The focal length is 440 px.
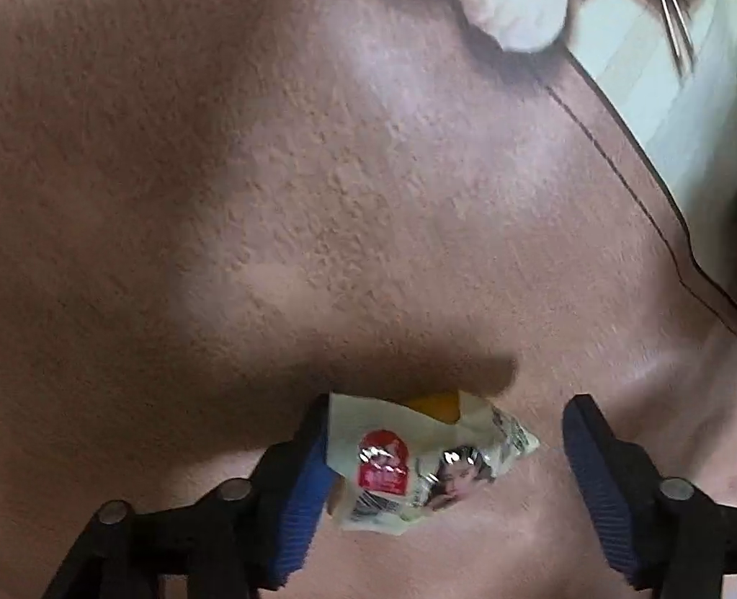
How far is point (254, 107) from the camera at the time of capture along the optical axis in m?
0.092

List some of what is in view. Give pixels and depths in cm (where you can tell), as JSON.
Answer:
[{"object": "small pale snack packet", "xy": [428, 463]}, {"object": "mat", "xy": [161, 157], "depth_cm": 9.2}]

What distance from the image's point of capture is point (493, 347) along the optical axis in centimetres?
13.2

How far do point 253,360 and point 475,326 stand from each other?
0.213 ft

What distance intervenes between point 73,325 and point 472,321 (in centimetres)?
11.6

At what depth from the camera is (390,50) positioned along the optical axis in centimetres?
9.2

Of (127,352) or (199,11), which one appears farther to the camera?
(127,352)

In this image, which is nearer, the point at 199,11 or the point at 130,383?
the point at 199,11

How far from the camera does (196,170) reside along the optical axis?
0.095m

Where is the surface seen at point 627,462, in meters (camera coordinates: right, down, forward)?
(0.051, 0.034, 0.073)

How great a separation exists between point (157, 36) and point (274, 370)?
9.1cm

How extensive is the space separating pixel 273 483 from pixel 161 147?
0.077m

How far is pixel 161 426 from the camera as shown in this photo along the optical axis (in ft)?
0.395

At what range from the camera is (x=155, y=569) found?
0.212 ft

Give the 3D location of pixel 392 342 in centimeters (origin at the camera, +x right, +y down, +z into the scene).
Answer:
(0.7, 1.2, 12.4)

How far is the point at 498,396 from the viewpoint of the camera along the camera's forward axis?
14.1 centimetres

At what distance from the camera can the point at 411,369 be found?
129mm
